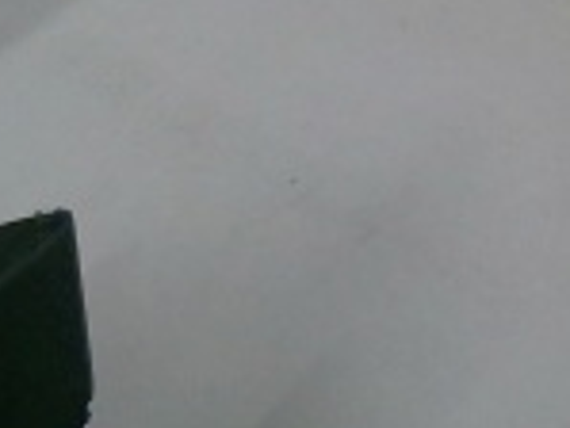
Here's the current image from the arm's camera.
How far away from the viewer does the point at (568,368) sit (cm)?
The camera sees the point at (568,368) at a depth of 13.3 centimetres.
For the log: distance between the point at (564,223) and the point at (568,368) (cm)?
The estimated distance from the point at (568,368) to the point at (564,223) is 3.0 centimetres.
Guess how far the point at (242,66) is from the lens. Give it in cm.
The point at (242,66) is at a depth of 17.6 centimetres.
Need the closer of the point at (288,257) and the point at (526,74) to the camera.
In the depth comparison of the point at (288,257) and the point at (526,74), the closer one is the point at (288,257).
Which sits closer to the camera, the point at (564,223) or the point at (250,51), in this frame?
From the camera's viewpoint, the closer of the point at (564,223) and the point at (250,51) is the point at (564,223).
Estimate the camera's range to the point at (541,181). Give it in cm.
The point at (541,181) has a depth from the camera of 15.7 centimetres.
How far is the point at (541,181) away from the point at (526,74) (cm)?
The actual distance between the point at (541,181) and the point at (526,74) is close to 3.0 centimetres.
